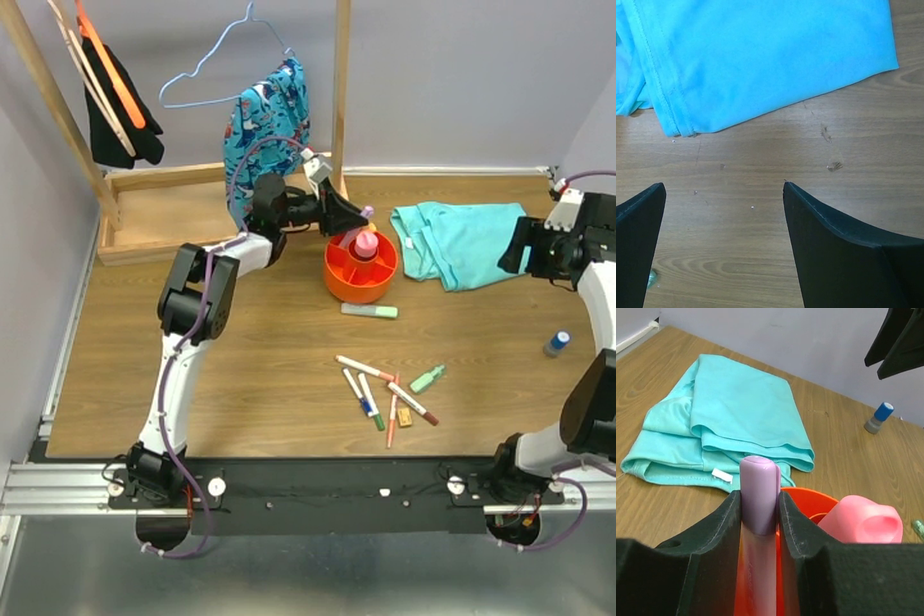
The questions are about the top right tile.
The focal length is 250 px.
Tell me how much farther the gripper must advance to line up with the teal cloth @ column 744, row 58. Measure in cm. 16.5
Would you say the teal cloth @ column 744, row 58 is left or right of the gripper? right
